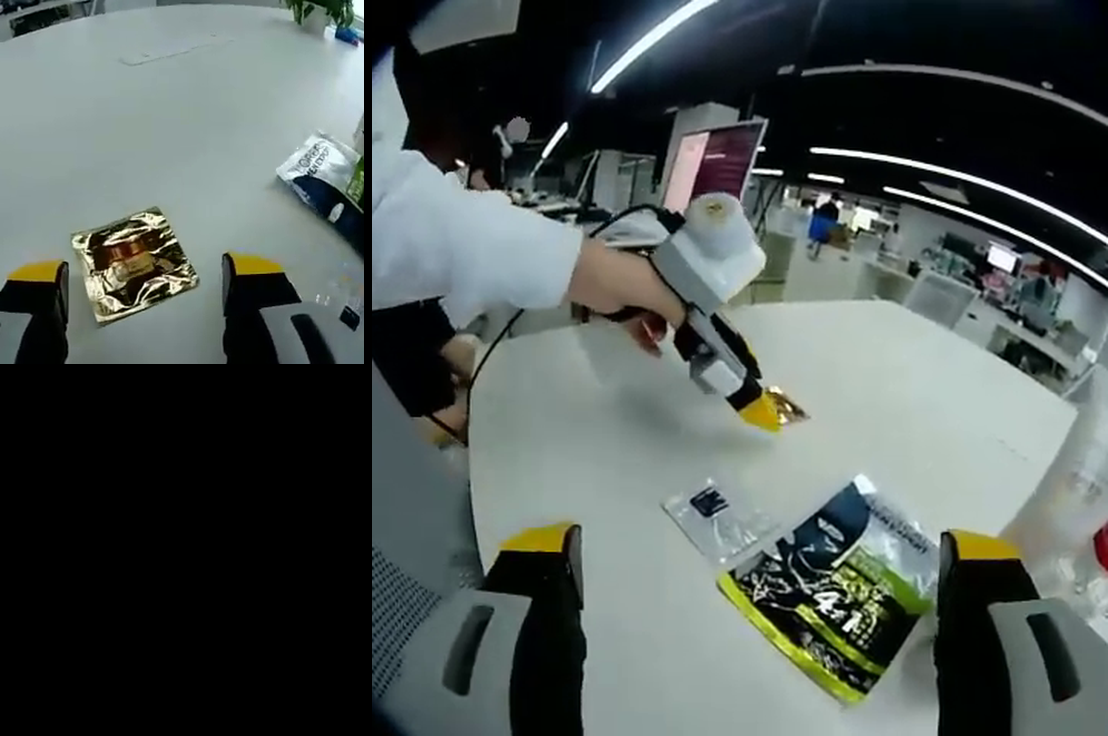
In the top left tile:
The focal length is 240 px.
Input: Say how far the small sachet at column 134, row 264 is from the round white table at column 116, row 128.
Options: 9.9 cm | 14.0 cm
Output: 14.0 cm
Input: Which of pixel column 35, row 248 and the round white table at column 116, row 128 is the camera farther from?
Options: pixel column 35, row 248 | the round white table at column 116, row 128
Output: the round white table at column 116, row 128
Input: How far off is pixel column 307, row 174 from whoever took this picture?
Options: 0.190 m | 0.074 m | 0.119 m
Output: 0.190 m
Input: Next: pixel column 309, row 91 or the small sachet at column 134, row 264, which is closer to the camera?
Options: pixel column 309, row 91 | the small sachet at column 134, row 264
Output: the small sachet at column 134, row 264
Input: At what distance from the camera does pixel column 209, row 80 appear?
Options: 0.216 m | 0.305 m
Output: 0.305 m
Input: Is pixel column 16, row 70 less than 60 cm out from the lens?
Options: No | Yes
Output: Yes
